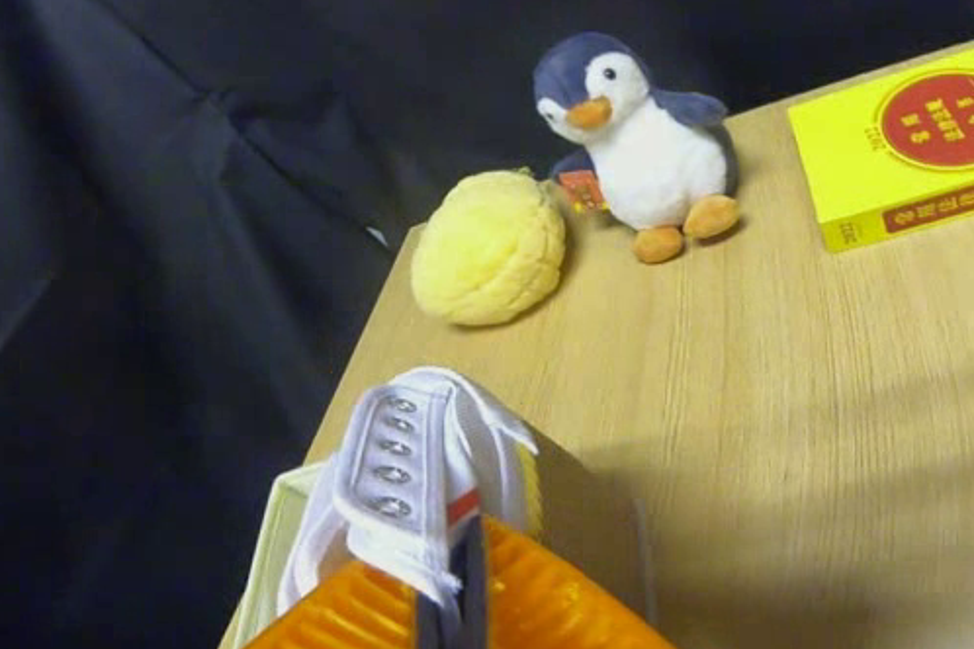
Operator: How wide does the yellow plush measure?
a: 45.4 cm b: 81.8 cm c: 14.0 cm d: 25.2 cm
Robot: c
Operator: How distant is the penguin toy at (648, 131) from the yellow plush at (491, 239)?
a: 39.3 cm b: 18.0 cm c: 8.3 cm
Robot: b
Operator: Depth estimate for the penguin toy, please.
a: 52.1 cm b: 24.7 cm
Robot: a
